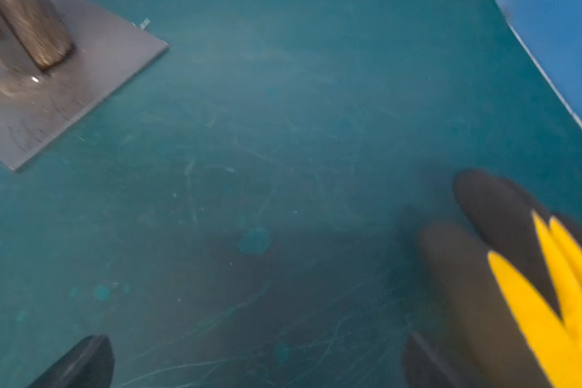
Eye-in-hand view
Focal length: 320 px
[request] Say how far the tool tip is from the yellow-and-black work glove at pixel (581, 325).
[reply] roughly 13.9 cm
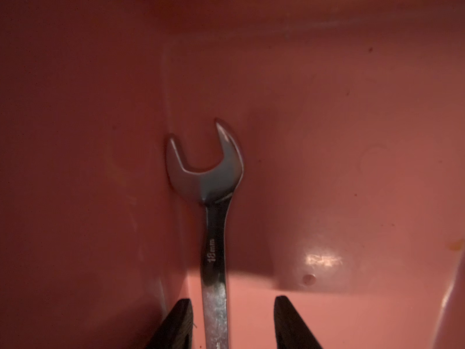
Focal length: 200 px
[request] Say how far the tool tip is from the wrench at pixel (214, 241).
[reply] roughly 2.4 cm
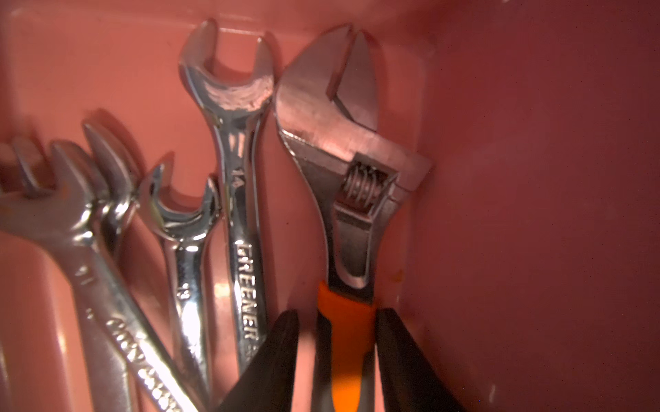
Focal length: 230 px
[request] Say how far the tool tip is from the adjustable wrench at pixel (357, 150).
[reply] roughly 6.9 cm
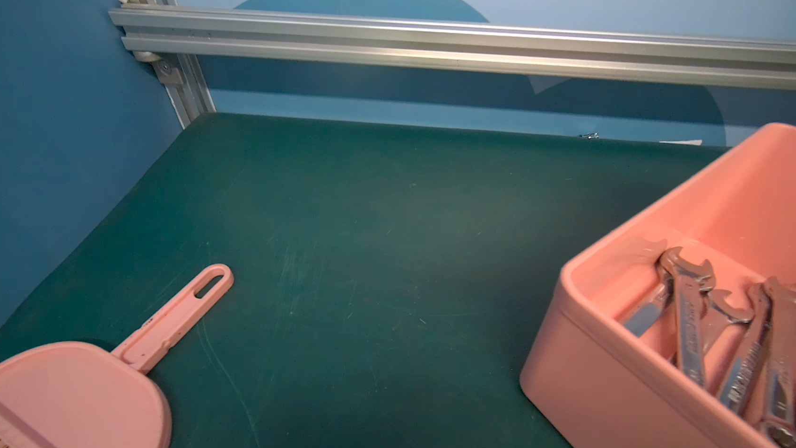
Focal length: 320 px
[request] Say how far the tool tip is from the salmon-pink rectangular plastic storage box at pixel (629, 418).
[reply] roughly 9.3 cm
